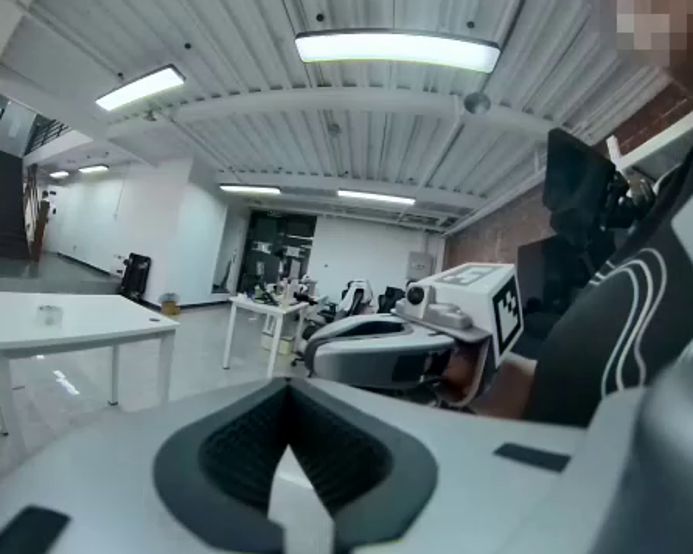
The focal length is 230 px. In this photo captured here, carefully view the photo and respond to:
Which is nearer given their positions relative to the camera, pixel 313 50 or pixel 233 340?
pixel 313 50

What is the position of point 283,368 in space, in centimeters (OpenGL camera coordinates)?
(-69.1, -107.1, -254.5)

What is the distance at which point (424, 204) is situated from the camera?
13.981 feet

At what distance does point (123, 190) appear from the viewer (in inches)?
124.01

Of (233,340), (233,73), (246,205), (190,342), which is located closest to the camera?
(233,73)

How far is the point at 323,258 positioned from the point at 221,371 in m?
3.07

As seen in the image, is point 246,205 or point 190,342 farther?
point 246,205

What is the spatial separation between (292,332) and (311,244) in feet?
6.33

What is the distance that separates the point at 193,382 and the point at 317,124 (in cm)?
301.4

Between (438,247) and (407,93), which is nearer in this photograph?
(407,93)

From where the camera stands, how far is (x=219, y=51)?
49.69 inches

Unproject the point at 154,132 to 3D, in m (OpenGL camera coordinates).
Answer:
(-2.796, 2.225, -2.391)

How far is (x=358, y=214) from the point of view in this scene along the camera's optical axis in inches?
182.03

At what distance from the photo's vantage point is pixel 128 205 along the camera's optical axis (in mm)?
3151

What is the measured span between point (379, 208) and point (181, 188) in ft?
12.01

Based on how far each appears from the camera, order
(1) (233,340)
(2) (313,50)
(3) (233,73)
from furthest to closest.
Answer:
(1) (233,340) → (3) (233,73) → (2) (313,50)

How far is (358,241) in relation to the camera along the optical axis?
4704 mm

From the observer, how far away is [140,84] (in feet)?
3.56

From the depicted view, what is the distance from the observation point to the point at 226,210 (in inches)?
174.89

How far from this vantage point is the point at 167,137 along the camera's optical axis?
2.57 metres

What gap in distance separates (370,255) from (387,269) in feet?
1.43

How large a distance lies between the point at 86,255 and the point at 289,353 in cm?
496.8

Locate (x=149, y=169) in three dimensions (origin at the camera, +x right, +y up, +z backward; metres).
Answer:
(-3.660, 2.075, -3.186)
